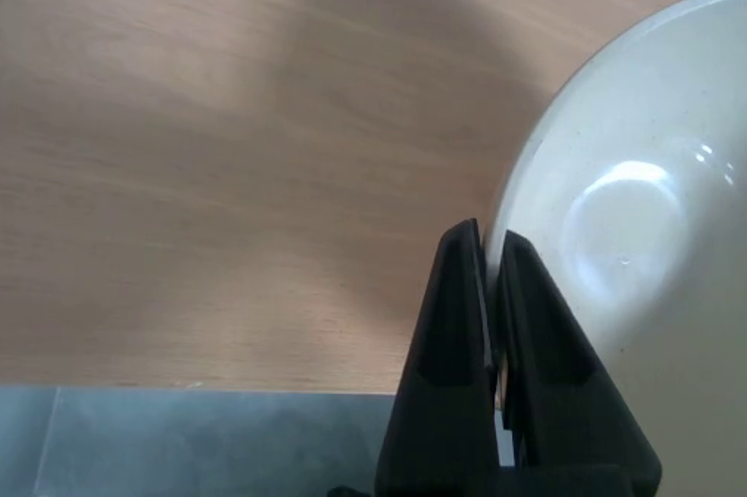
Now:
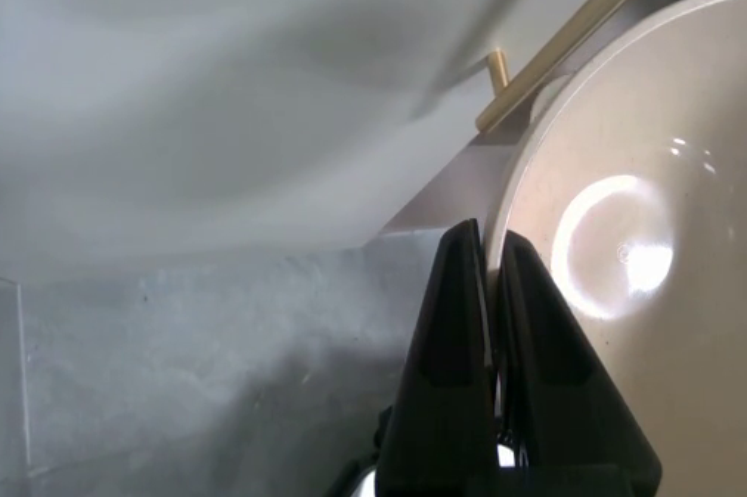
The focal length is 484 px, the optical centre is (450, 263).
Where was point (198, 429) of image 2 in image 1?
[171, 489]
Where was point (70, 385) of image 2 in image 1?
[79, 432]
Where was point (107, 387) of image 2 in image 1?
[107, 439]
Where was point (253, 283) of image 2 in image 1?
hidden
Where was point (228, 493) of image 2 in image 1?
out of view
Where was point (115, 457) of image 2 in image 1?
out of view
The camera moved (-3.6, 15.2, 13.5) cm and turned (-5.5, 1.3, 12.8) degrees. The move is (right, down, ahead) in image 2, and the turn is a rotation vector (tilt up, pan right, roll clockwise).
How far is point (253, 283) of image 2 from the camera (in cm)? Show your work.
In image 1: hidden, so can't triangulate
Depth ≈ 69.6 cm
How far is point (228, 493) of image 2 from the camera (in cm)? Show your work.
In image 1: out of view, so can't triangulate
Depth ≈ 66.8 cm
